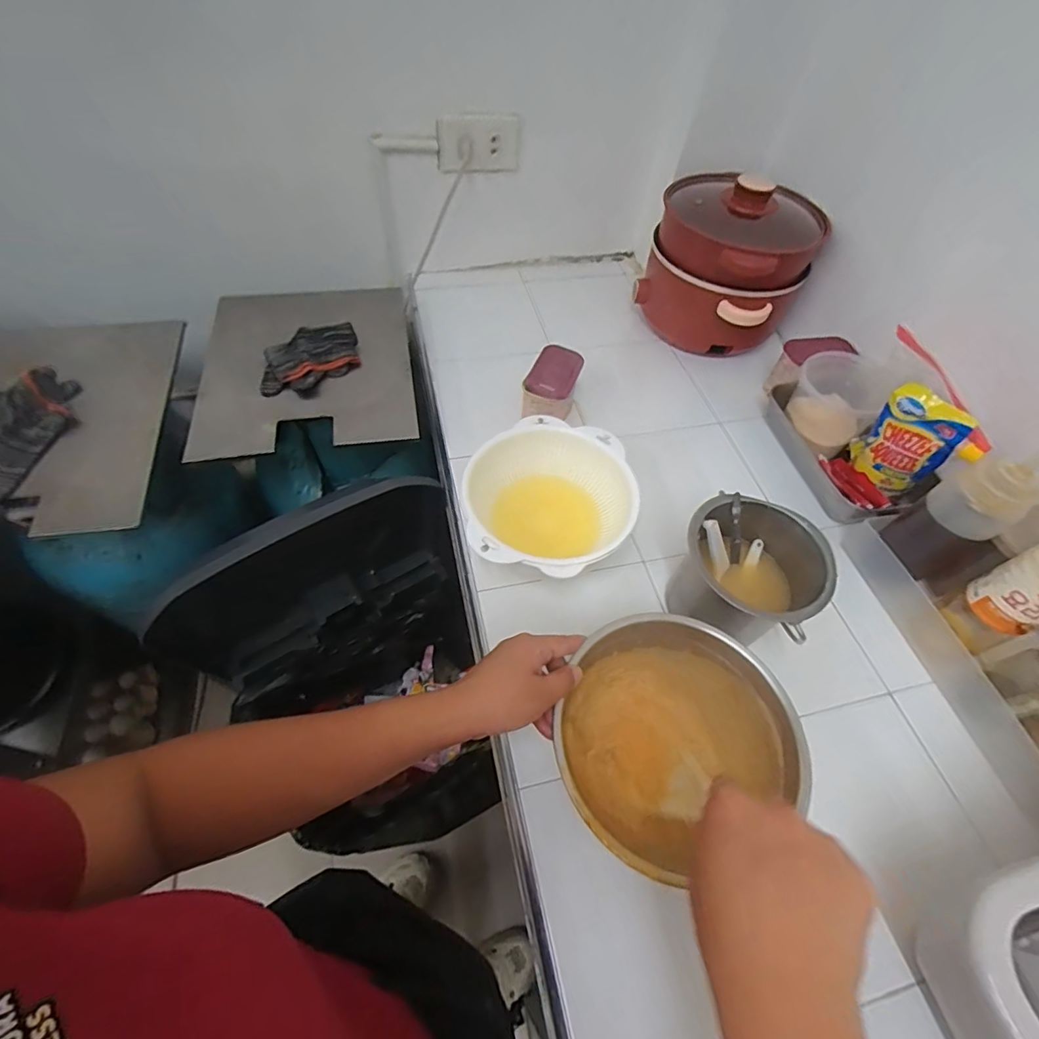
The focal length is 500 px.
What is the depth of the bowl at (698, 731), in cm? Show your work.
Edges: (682, 617), (805, 814)
Physical size: about 19.8 cm
Size in pixels = sqrt((805 - 682)^2 + (814 - 617)^2) = 232 px
Distance from the camera = focal length * physical size / size in pixels = 500 * 19.8 / 232 = 42.7 cm
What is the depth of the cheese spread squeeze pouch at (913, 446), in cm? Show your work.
Edges: (948, 401), (877, 489)
Physical size: about 13.2 cm
Size in pixels = sqrt((948 - 877)^2 + (489 - 401)^2) = 113 px
Distance from the camera = focal length * physical size / size in pixels = 500 * 13.2 / 113 = 58.4 cm
